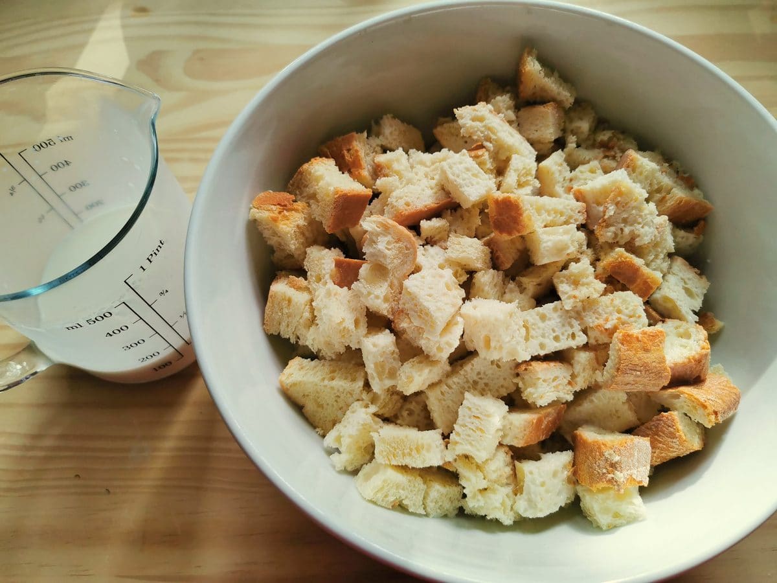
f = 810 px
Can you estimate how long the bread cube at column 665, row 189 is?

1.7 in

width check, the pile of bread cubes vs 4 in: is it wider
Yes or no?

Yes

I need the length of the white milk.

3.5 in

